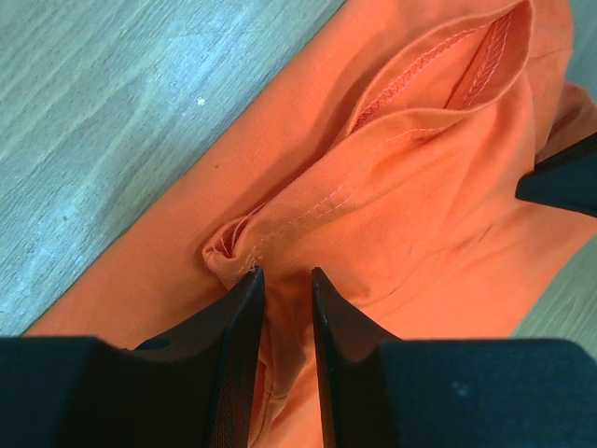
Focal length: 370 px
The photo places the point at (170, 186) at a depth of 0.134 m.
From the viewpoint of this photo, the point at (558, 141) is 0.190 m away.
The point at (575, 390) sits 0.031 m from the camera.
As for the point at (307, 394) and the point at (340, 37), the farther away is the point at (307, 394).
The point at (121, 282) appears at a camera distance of 0.131 m.
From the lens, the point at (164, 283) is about 0.136 m away.
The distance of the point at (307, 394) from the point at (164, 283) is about 0.087 m.
